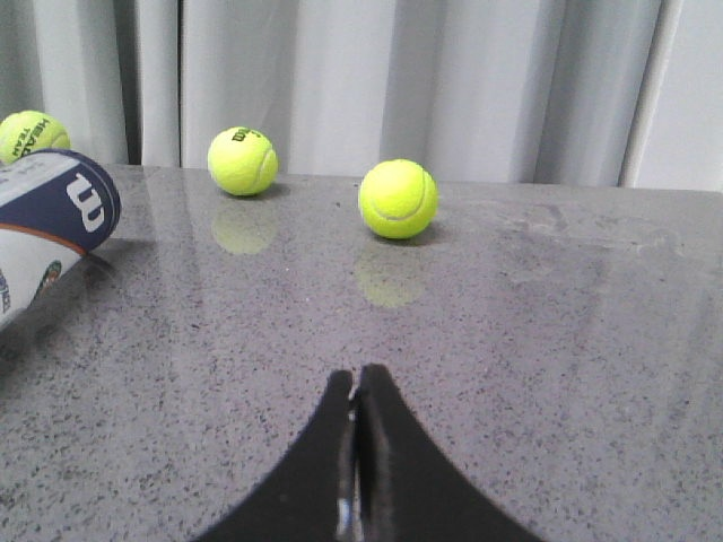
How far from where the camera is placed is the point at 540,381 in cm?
29.8

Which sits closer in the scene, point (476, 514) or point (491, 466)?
point (476, 514)

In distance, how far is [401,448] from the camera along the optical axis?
8.1cm

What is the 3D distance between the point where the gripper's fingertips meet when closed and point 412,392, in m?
0.169

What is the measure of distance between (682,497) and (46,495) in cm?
24.9

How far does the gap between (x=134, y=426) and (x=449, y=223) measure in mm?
355

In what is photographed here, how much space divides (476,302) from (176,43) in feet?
1.447

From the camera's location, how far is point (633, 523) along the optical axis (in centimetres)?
21.4

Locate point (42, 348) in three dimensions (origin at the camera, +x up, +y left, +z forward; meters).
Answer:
(-0.048, 0.166, 0.295)

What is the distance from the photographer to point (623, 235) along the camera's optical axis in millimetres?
526

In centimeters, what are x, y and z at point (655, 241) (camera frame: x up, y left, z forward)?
(1.6, -27.4, 51.6)

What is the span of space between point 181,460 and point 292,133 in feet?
1.576

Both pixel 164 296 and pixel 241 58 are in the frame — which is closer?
pixel 164 296

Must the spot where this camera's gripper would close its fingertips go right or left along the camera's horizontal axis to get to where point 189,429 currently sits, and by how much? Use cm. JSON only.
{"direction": "left", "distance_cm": 7.7}

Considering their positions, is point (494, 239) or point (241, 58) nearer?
point (494, 239)

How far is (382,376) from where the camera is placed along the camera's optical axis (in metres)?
0.109

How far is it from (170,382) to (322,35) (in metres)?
0.451

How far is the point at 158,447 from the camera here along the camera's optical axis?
0.234 metres

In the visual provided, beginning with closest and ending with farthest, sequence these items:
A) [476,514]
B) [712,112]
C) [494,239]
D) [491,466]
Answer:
[476,514] → [491,466] → [494,239] → [712,112]

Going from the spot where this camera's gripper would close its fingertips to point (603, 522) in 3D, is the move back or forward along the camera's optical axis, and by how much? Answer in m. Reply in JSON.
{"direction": "forward", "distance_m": 0.097}

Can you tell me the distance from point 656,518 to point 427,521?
200 millimetres

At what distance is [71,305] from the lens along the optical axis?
1.112ft

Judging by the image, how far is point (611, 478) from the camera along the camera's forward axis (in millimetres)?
235

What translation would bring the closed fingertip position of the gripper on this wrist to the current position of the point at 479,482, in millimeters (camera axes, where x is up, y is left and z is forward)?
(-59, -46, 111)

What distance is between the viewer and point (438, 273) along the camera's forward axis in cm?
41.7

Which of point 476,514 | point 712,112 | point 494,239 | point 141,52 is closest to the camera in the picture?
point 476,514

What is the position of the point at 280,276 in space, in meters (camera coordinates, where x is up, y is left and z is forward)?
(-0.013, 0.055, 0.395)
